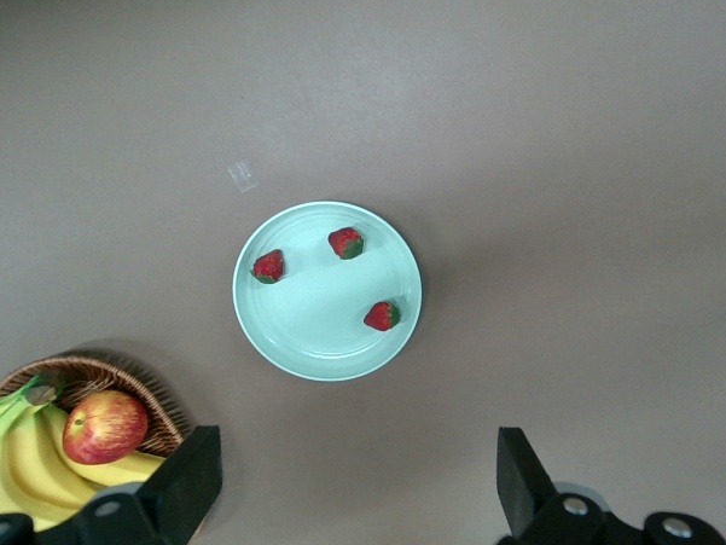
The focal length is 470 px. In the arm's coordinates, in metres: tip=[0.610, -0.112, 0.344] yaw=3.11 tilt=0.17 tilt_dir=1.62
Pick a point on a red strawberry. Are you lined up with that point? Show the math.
Red strawberry: pixel (347, 242)
Spot straight below the gripper: (375, 237)
Offset right in the picture ≈ -0.028 m
Offset up in the picture ≈ -0.001 m
Picture right, in the arm's axes = (cos(yaw), sin(yaw)) = (cos(3.11), sin(3.11)) = (-1.000, 0.032)
Picture up, in the arm's axes = (-sin(yaw), cos(yaw)) = (-0.032, -1.000)
Move = offset right · picture right + offset up · picture up = -0.028 · (-1.000, 0.032) + (-0.001) · (-0.032, -1.000) = (0.028, 0.000) m
Goal = tip + move = (0.610, -0.112) + (0.028, 0.000) = (0.638, -0.112) m
Length of the move = √(0.028² + 0.000²) = 0.028 m
Lined up (within 0.02 m)? 0.028 ≥ 0.02, so no
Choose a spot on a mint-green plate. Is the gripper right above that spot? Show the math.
Mint-green plate: pixel (302, 320)
Spot straight below the gripper: (375, 237)
Offset right in the picture ≈ -0.083 m
Offset up in the picture ≈ -0.093 m
Picture right, in the arm's axes = (cos(yaw), sin(yaw)) = (cos(3.11), sin(3.11)) = (-1.000, 0.032)
Picture up, in the arm's axes = (-sin(yaw), cos(yaw)) = (-0.032, -1.000)
Move = offset right · picture right + offset up · picture up = -0.083 · (-1.000, 0.032) + (-0.093) · (-0.032, -1.000) = (0.086, 0.090) m
Goal = tip + move = (0.610, -0.112) + (0.086, 0.090) = (0.696, -0.022) m
Length of the move = √(0.086² + 0.090²) = 0.124 m
Lined up (within 0.02 m)? 0.124 ≥ 0.02, so no
